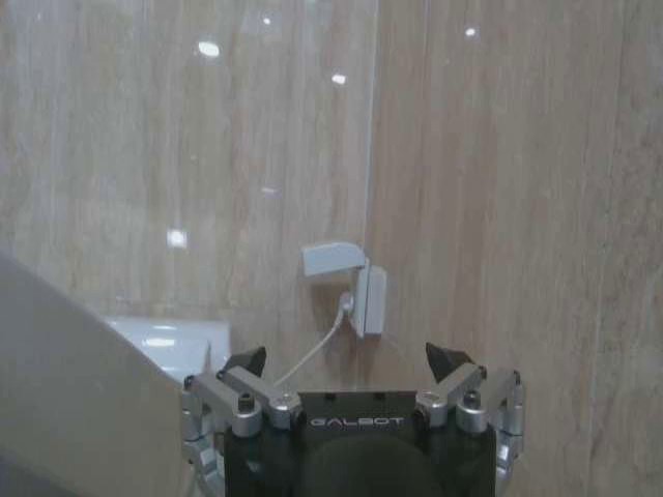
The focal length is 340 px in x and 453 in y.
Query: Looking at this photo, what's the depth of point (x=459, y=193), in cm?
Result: 36.1
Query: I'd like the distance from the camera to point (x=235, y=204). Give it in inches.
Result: 23.3
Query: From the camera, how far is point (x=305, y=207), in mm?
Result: 621
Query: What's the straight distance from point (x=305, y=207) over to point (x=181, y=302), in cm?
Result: 25.1
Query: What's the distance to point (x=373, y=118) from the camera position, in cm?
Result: 65.1
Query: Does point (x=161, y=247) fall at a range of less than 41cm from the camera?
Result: no
